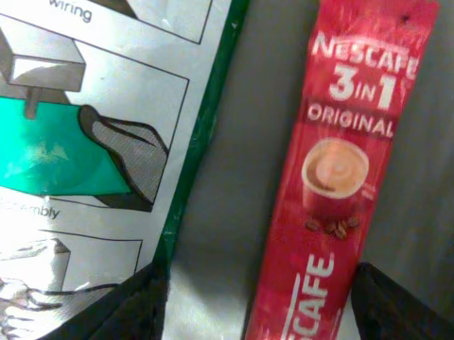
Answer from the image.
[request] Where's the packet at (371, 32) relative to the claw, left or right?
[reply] right
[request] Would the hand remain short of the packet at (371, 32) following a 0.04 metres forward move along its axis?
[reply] no
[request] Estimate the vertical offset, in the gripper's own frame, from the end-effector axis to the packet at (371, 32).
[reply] 0.070 metres up
